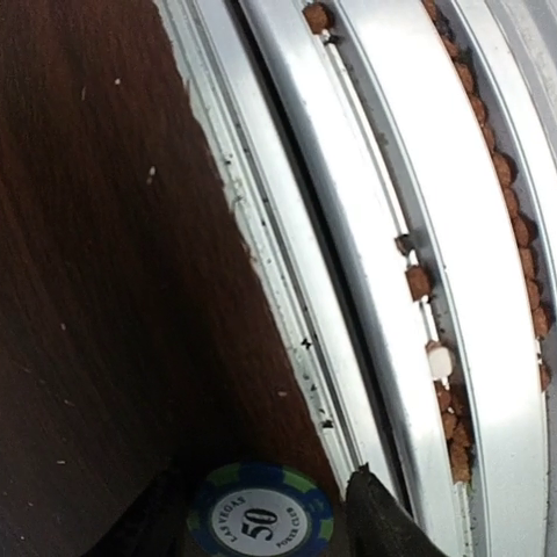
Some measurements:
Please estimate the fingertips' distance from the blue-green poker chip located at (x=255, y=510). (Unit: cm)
About 0.8 centimeters.
